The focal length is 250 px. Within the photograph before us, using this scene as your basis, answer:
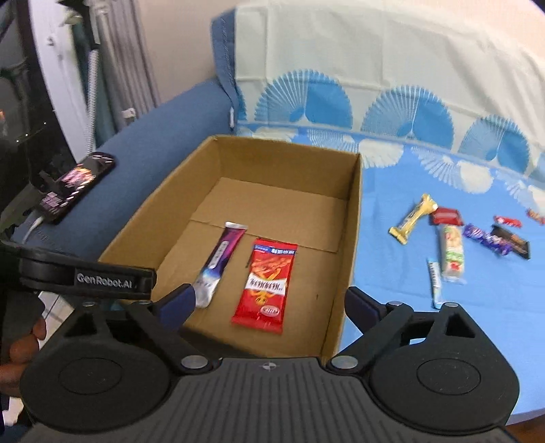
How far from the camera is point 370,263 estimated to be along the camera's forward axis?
0.39 m

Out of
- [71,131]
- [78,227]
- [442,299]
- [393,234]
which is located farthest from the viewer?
[71,131]

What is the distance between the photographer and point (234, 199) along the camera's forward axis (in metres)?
0.48

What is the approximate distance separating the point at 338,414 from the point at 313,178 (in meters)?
0.44

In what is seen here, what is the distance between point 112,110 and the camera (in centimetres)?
71.5

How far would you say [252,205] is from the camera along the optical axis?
46.6 cm

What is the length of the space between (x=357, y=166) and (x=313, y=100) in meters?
0.33

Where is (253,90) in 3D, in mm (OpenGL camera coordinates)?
(-46, 382, -634)

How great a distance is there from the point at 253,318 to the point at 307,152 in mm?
282

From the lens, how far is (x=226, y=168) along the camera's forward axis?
19.93 inches

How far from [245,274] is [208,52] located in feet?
2.77

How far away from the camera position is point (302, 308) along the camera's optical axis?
31.9 cm

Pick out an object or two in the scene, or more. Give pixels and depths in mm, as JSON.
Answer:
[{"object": "pale green-labelled bar", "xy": [451, 252], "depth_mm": 359}, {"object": "yellow bar", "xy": [414, 218], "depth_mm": 415}]

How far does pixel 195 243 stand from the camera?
40.6 cm

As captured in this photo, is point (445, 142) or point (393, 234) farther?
point (445, 142)

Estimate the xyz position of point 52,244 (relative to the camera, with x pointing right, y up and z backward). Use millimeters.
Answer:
(-302, -22, -258)

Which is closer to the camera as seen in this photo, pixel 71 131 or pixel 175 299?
pixel 175 299

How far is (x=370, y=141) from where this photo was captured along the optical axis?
24.72 inches
